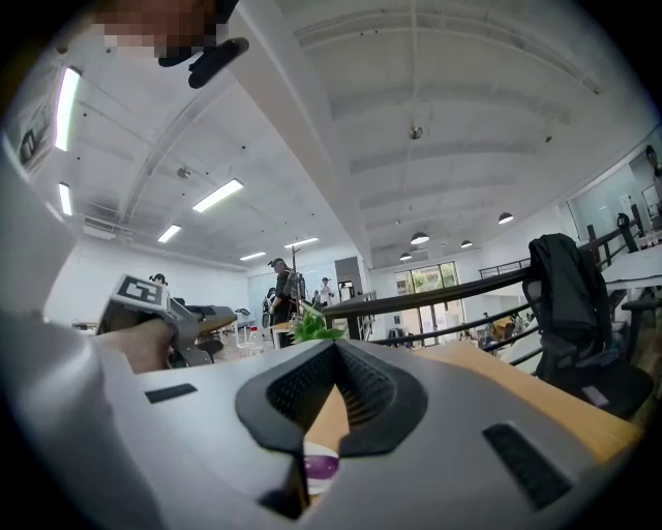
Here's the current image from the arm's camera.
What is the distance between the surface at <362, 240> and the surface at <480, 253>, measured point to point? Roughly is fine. 6.1 m
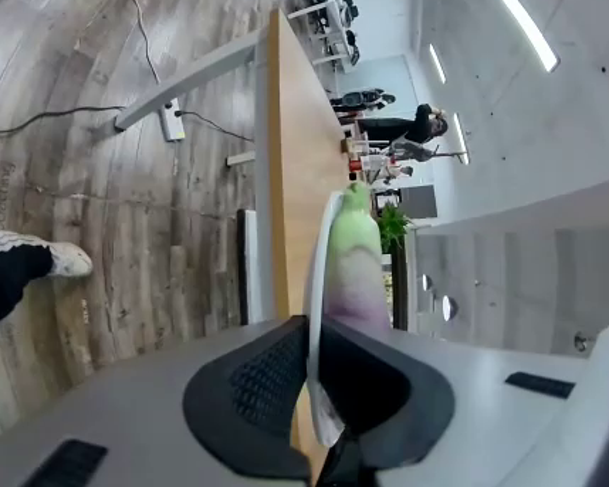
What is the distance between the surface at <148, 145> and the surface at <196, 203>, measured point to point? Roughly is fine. 0.4 m
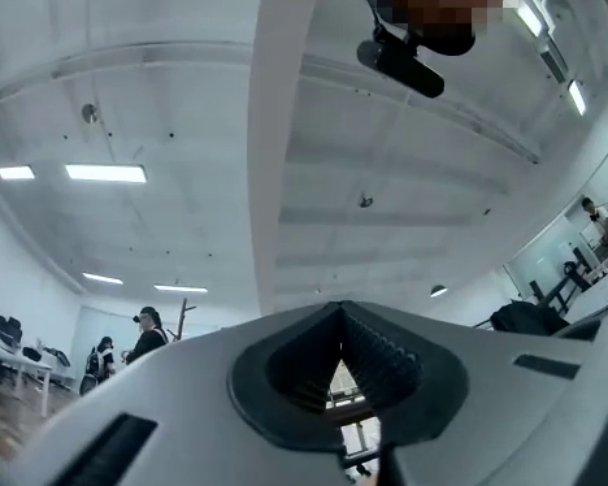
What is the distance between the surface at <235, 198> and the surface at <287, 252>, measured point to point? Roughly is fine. 1.7 m
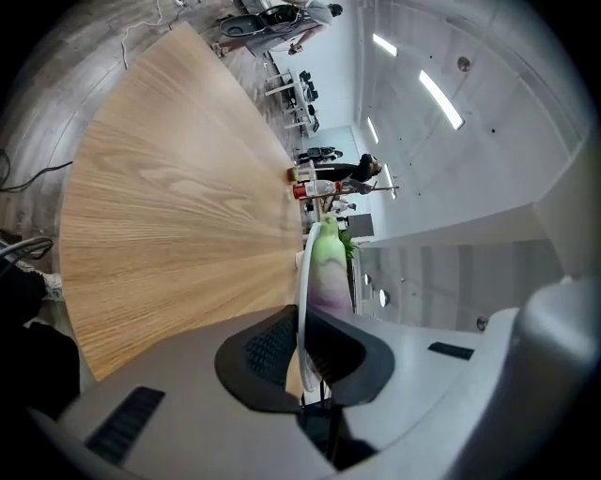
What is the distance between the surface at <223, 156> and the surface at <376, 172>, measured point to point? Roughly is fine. 2.2 m
